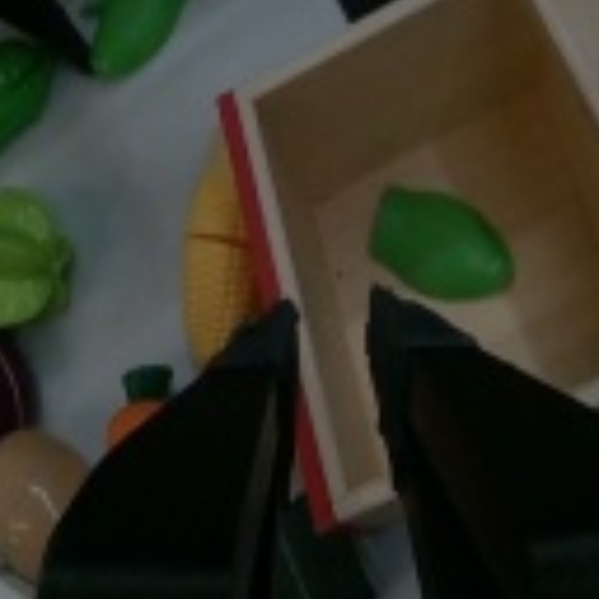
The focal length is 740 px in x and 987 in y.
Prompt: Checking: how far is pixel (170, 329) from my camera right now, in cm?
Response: 32.6

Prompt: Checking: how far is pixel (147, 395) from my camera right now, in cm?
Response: 30.3

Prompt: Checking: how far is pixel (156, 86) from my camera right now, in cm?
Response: 35.3

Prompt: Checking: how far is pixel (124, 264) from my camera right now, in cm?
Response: 33.8

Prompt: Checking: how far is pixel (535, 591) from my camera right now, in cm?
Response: 7.3

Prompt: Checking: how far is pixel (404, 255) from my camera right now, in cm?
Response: 30.2

